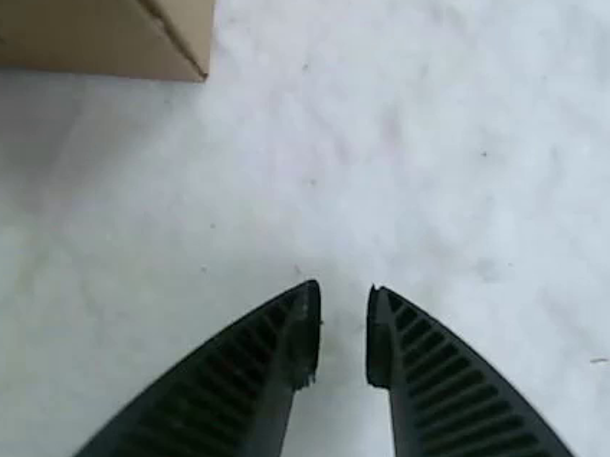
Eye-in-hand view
Give the depth of the point at column 177, row 94 relative to the camera. (in inches)
7.1 inches or so.

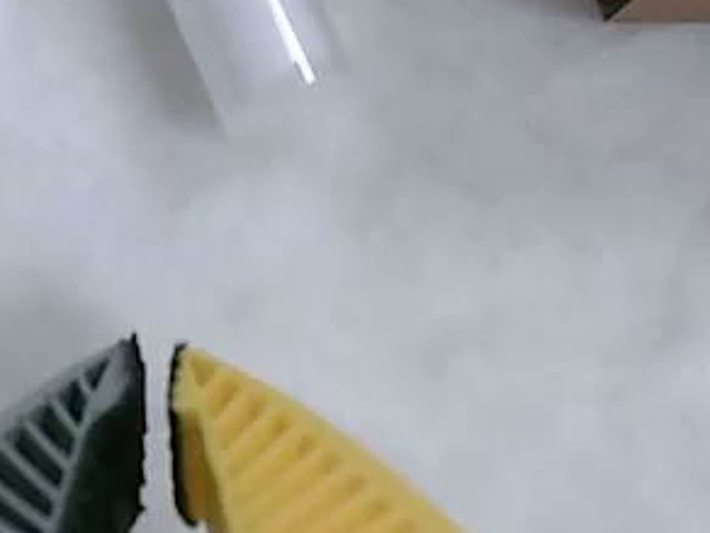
Give the depth of the point at column 645, row 71 relative to the camera. (in inches)
6.0 inches or so.

